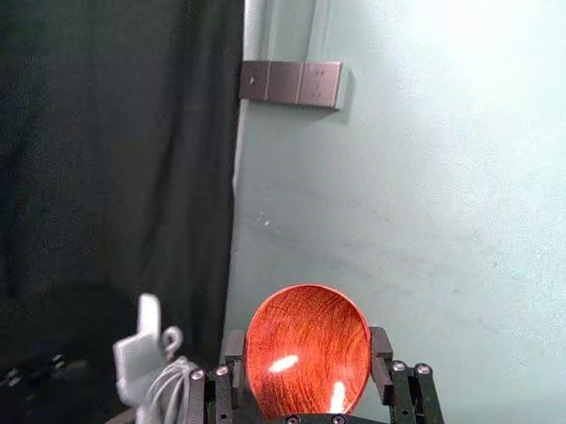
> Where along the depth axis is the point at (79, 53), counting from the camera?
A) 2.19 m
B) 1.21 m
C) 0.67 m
C)
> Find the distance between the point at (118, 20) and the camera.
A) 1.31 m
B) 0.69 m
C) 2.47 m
B)
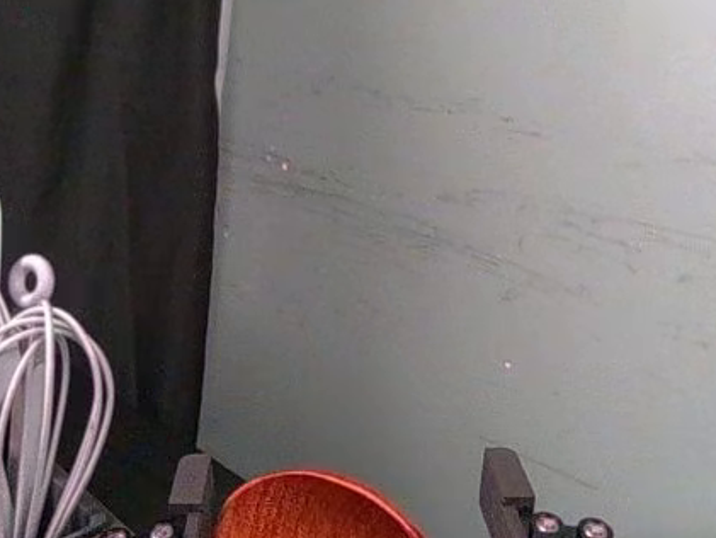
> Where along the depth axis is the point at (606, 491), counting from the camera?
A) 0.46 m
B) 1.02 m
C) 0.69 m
C)
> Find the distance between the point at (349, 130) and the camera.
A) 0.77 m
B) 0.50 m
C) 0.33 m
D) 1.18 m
A)
